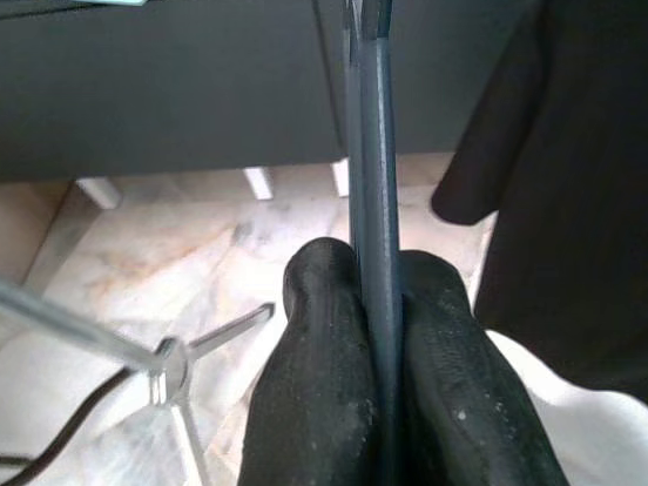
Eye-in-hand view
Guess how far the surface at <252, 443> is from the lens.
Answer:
The surface at <252, 443> sits about 58 mm away.
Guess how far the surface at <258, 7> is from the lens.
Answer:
The surface at <258, 7> sits about 617 mm away.
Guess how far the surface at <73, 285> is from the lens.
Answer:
The surface at <73, 285> sits about 1047 mm away.
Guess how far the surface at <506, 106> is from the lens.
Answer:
The surface at <506, 106> sits about 335 mm away.
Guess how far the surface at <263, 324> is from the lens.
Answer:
The surface at <263, 324> sits about 924 mm away.
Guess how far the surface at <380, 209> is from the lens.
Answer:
The surface at <380, 209> sits about 78 mm away.
